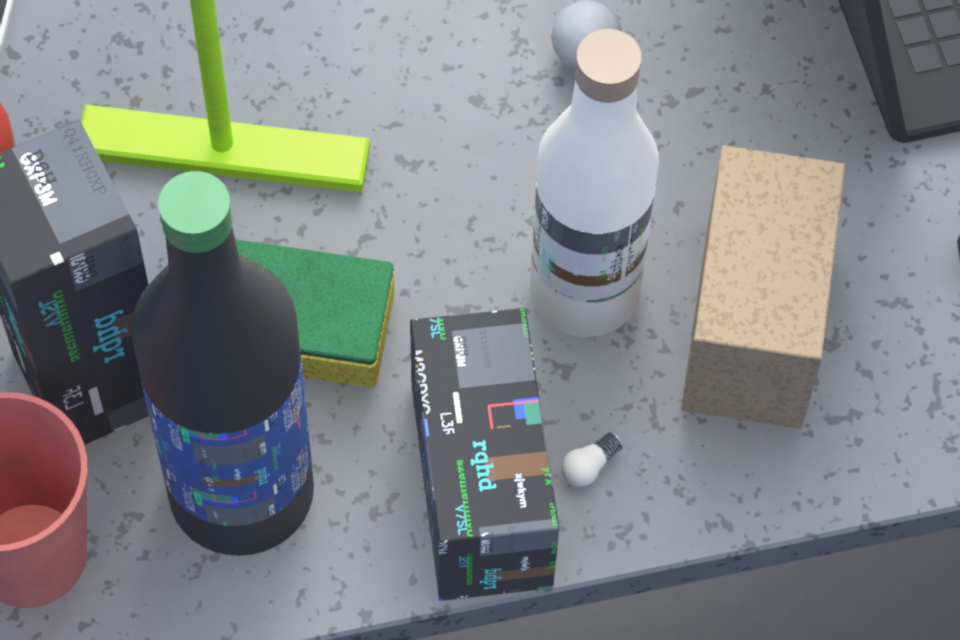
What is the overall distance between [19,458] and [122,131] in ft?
0.725

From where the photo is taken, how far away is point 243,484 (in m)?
1.301

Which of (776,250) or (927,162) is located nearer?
(776,250)

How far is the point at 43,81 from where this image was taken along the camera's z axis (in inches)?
59.40

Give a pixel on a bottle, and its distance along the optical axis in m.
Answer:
(223, 380), 1.207 m

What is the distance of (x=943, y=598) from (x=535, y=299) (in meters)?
0.936

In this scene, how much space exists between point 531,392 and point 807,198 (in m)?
0.180

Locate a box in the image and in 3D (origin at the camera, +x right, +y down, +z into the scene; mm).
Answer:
(764, 287), at (144, -16, 1360)

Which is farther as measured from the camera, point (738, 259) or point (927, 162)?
point (927, 162)

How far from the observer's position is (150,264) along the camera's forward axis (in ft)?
4.779

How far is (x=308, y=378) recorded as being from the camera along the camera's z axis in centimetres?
142.7

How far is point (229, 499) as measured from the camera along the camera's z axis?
4.312ft

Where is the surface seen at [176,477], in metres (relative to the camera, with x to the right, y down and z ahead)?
(-0.149, 0.077, 1.315)

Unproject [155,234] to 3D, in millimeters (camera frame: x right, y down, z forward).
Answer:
(-177, -47, 1465)

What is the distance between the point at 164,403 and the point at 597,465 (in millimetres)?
260

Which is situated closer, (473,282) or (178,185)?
(178,185)

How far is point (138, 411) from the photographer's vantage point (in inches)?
55.27

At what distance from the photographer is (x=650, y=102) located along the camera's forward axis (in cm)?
150.8

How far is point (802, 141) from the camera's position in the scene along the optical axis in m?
1.498
